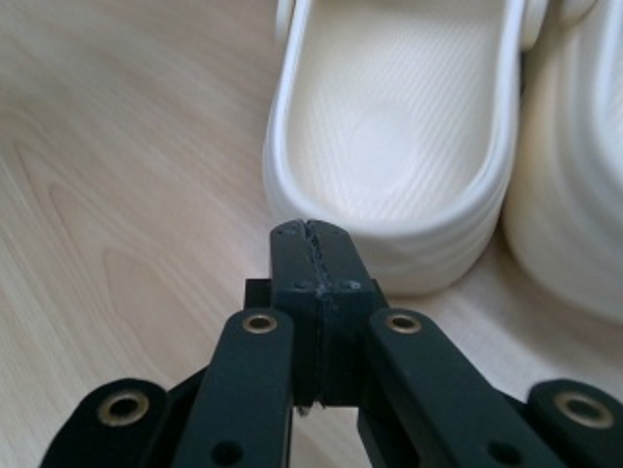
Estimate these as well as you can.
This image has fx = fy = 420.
Q1. depth check: the spot at 71,182 beyond the spot at 365,273? True or false?
A1. true

Q2. Which one is deeper in the image, the spot at 92,318 or the spot at 166,75?
A2. the spot at 166,75

Q3. Now determine: the spot at 14,186 or the spot at 76,287, which is farther from the camera?
A3. the spot at 14,186

Q4. i need the depth for the spot at 222,236
A4. 18.5 centimetres

